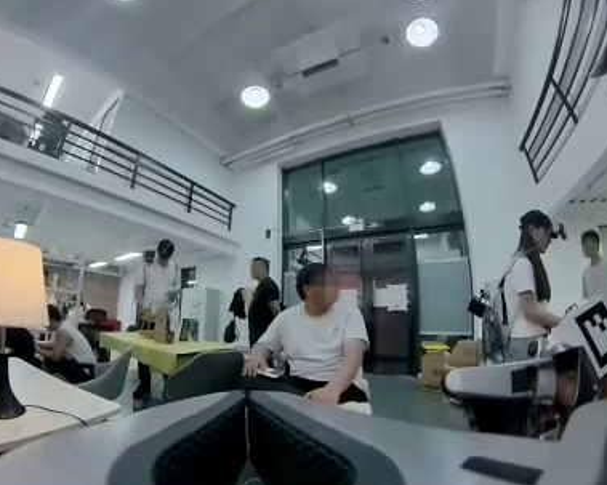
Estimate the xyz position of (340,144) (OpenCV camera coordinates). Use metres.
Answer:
(0.826, -2.090, 5.232)

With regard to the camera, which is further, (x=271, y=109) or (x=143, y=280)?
(x=271, y=109)

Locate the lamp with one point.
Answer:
(2, 288)

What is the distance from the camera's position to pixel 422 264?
4.365 metres

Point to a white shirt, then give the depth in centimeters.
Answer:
[316, 340], 127.2 centimeters

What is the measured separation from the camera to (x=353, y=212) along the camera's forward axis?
5079mm

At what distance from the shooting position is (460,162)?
430.8 centimetres

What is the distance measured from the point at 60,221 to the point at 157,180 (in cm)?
193.9

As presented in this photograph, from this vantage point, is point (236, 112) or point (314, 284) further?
point (236, 112)

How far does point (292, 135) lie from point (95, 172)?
386.8cm

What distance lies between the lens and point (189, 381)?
2.932 feet

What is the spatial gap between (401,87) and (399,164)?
5.064 feet

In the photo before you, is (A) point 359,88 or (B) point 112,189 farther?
(A) point 359,88

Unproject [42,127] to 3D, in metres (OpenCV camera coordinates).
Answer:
(-3.528, -1.861, 2.110)

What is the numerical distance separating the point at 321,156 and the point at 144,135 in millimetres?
3726

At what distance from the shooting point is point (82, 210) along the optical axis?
104.26 inches

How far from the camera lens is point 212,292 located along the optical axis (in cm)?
513.9

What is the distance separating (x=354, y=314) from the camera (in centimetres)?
133.8

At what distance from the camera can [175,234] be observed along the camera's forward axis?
3.917 metres
